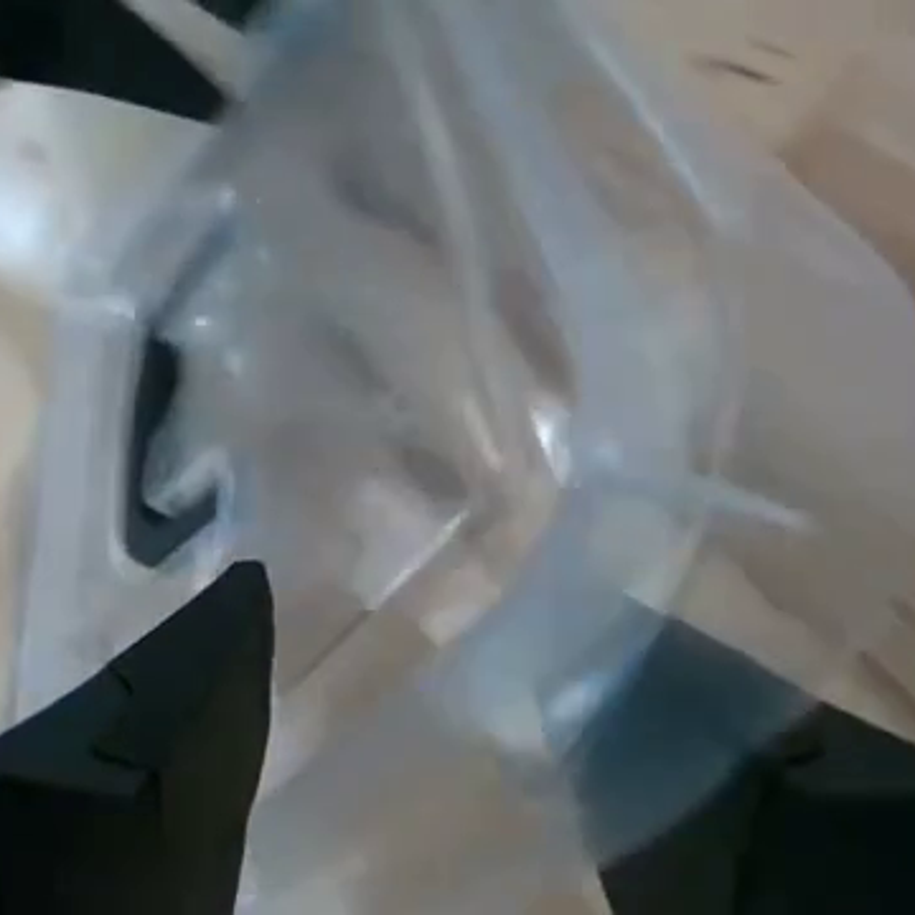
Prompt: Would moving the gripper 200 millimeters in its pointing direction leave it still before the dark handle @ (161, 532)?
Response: No.

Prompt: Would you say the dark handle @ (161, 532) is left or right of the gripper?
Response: left

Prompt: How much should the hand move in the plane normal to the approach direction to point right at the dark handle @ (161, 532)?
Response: Left: 61 millimeters, down: 48 millimeters.

